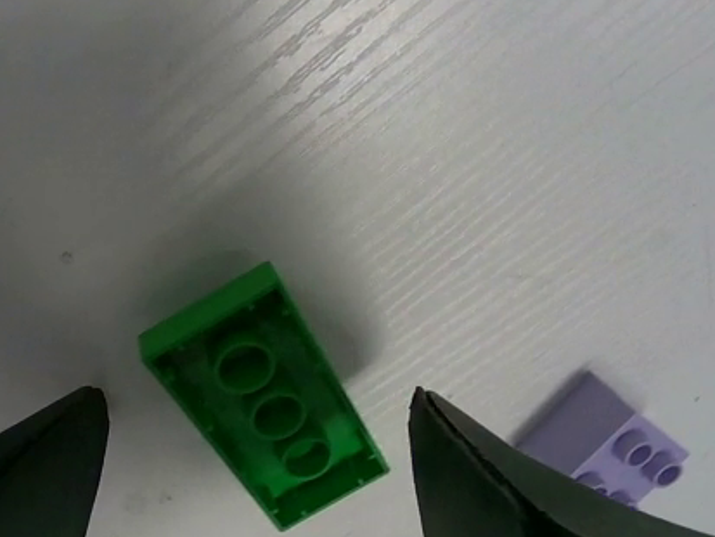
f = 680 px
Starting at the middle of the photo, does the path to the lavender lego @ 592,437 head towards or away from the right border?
towards
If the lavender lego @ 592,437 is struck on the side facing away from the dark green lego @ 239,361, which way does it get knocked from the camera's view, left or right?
left
